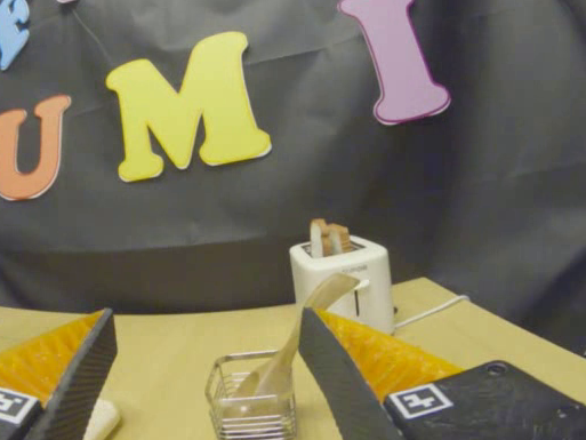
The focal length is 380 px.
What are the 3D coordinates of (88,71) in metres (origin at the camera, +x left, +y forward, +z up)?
(0.512, 0.792, 0.434)

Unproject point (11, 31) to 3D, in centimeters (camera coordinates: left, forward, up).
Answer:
(89.0, 82.7, 70.0)

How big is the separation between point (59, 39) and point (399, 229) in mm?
1050

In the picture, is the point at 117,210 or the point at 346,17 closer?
the point at 346,17

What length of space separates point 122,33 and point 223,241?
0.64 metres

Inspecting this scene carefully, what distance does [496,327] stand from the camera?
19.25 inches

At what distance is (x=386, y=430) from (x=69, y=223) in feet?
3.01

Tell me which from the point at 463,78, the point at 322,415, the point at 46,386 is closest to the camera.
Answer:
the point at 46,386

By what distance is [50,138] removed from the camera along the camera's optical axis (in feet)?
2.64

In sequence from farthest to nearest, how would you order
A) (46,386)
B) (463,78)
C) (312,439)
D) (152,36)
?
(152,36) > (463,78) > (312,439) > (46,386)

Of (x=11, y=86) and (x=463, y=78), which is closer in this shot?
(x=463, y=78)

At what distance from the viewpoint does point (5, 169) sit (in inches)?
32.75

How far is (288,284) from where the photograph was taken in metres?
0.76

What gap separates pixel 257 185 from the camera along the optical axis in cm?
72.9

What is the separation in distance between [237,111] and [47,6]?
80.8 centimetres

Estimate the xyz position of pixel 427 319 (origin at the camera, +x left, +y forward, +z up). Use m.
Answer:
(-0.234, 0.587, -0.190)

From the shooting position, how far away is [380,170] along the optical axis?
2.315 ft

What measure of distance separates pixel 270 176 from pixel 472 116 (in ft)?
1.41

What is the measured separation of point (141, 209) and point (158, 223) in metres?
0.06

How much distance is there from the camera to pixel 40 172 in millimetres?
810

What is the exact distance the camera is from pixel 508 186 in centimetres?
66.6

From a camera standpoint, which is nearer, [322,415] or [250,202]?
[322,415]

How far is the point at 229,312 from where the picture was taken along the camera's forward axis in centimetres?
78.0
